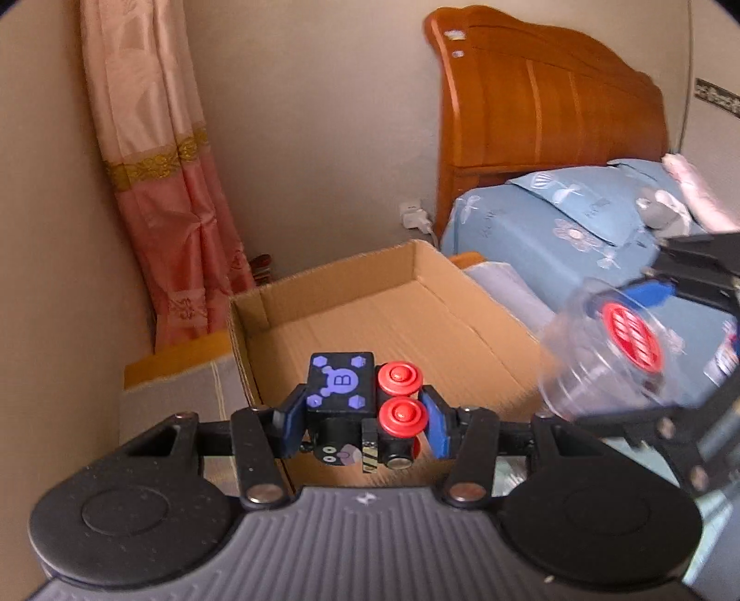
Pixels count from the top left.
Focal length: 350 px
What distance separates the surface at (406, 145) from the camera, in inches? 41.3 inches
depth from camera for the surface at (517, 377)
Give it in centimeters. 32.3 centimeters
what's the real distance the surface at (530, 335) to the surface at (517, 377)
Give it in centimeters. 5.4 centimeters
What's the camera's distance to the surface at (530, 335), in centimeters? 29.2 centimeters
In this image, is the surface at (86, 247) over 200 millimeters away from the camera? Yes
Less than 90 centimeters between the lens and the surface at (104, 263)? Yes
